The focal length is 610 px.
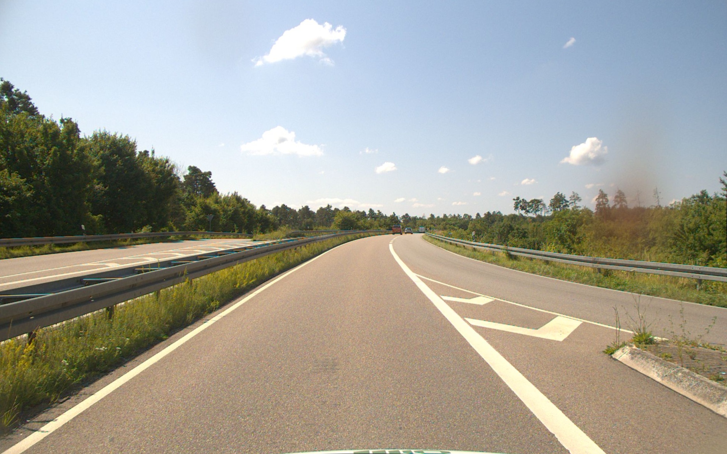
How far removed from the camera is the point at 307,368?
6.62 m

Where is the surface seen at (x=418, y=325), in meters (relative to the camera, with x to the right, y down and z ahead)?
(0.74, 1.49, 9.28)

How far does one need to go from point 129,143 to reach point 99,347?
160 feet

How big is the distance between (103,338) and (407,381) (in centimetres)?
370

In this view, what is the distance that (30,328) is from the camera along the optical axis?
18.5ft

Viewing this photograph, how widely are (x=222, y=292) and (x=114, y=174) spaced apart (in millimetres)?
40205

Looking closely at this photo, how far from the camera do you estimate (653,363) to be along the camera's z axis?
6.58m

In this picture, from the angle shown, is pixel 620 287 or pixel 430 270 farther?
pixel 430 270

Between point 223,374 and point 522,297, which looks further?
point 522,297

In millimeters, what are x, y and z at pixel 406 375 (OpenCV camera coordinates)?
(381, 1474, 6229)

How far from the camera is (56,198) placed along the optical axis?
126 ft

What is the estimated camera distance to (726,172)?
1442 inches

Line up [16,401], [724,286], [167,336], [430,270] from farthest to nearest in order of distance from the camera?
1. [430,270]
2. [724,286]
3. [167,336]
4. [16,401]

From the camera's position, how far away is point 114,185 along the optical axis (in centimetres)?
4859

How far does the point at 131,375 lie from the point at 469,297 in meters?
8.47

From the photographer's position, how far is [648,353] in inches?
270

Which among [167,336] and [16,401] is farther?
[167,336]

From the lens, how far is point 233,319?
9.73 meters

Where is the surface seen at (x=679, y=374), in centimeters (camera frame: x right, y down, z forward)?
(309, 144, 611)

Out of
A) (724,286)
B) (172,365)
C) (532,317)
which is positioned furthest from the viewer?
(724,286)

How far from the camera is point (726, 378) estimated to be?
5701 mm

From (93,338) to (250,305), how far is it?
14.2 ft

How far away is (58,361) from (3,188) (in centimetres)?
3127
